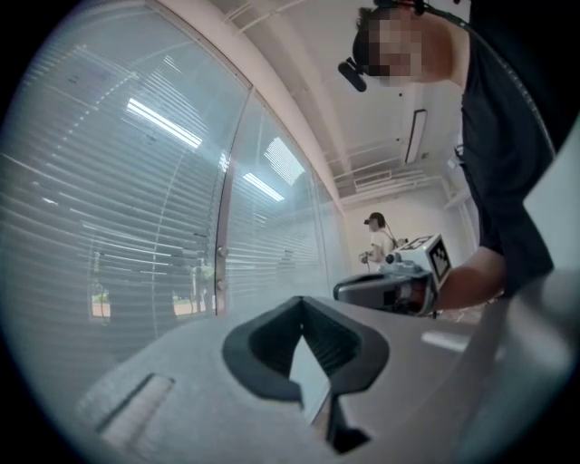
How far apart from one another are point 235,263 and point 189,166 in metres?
0.332

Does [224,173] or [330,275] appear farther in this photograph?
[330,275]

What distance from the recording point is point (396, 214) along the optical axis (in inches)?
107.64

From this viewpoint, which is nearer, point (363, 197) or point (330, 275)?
point (330, 275)

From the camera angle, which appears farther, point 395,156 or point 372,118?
point 395,156

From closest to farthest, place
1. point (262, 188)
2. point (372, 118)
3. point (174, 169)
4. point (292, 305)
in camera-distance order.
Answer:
point (292, 305) < point (174, 169) < point (262, 188) < point (372, 118)

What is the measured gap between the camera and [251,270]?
0.466 m

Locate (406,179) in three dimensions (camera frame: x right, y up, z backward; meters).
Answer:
(2.469, 1.100, -2.374)

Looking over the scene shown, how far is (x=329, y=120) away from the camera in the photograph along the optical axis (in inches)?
74.34

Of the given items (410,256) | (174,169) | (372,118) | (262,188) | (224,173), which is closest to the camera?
(410,256)

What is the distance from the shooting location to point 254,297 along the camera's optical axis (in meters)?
0.444

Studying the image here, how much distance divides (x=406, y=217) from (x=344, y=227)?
4.881 ft

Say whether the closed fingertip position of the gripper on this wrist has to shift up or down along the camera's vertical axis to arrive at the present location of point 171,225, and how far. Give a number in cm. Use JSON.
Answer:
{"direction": "up", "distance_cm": 6.6}

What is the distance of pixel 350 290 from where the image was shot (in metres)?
0.148

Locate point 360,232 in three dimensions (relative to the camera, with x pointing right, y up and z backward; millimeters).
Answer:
(1581, -51, -3025)

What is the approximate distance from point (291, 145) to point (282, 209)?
74.0 centimetres

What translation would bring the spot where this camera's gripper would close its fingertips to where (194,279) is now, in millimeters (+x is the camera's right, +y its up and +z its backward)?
(-261, -74, -186)

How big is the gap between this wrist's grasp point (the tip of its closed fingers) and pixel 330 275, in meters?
1.308

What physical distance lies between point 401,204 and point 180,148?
3796mm

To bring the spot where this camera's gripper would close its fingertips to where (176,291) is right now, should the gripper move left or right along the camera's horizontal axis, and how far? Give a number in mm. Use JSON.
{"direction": "left", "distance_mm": 285}

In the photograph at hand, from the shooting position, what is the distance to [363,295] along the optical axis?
142mm

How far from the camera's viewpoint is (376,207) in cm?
301.1

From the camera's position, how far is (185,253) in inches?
11.49

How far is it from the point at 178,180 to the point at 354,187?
11.419 ft

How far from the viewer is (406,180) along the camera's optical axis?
2373mm

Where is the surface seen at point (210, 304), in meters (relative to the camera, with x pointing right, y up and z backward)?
(-0.223, -0.201, -0.312)

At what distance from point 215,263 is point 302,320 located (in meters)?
0.346
